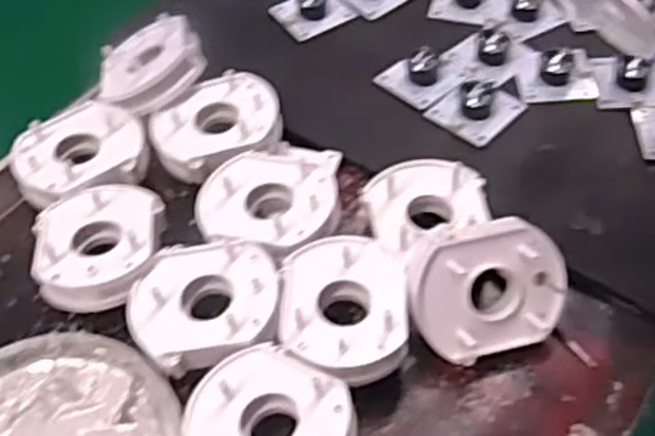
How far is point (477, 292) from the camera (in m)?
0.377
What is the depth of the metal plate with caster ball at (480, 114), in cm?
48.3
